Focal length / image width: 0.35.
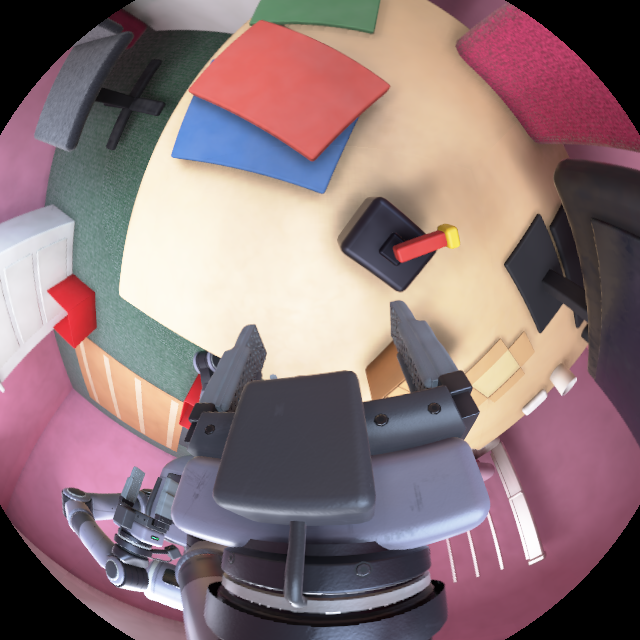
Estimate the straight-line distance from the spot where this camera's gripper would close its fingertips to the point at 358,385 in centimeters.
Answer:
10.7

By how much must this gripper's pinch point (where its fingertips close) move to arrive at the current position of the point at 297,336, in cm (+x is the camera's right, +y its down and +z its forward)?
(-4.0, 2.1, 21.1)

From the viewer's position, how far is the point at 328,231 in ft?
0.925

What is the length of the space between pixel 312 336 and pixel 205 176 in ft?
0.984

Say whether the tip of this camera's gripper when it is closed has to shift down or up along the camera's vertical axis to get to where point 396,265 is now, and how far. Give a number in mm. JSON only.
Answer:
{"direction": "up", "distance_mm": 67}

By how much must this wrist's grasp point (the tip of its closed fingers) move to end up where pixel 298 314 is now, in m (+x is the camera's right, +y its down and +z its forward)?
(-0.037, -0.015, 0.189)

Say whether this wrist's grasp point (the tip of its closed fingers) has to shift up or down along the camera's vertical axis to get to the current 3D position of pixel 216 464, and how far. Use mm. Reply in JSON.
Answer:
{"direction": "down", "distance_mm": 40}

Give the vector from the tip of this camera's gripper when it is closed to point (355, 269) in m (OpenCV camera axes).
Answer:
(0.048, -0.079, 0.152)

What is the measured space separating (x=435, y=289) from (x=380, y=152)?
0.732 ft

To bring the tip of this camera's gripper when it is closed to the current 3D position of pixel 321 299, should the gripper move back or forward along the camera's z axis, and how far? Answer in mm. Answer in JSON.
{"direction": "forward", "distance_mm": 176}

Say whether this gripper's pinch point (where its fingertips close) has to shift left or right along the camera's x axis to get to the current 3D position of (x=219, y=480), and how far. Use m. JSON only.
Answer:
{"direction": "left", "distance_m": 0.023}

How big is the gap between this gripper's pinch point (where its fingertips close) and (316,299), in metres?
0.180

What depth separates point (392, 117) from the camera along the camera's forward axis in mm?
195

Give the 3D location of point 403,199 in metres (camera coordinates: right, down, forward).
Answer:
(0.113, -0.163, 0.256)

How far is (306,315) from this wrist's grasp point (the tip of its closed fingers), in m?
0.192

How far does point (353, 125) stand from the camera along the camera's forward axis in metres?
0.187

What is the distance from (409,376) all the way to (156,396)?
2.316 m

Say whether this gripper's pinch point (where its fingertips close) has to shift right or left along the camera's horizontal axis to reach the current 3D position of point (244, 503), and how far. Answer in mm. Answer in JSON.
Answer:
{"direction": "left", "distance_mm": 17}

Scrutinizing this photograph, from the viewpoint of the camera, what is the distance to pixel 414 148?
0.711 ft

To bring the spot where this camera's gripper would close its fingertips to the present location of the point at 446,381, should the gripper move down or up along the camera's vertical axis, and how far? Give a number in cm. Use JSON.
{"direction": "down", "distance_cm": 1.8}
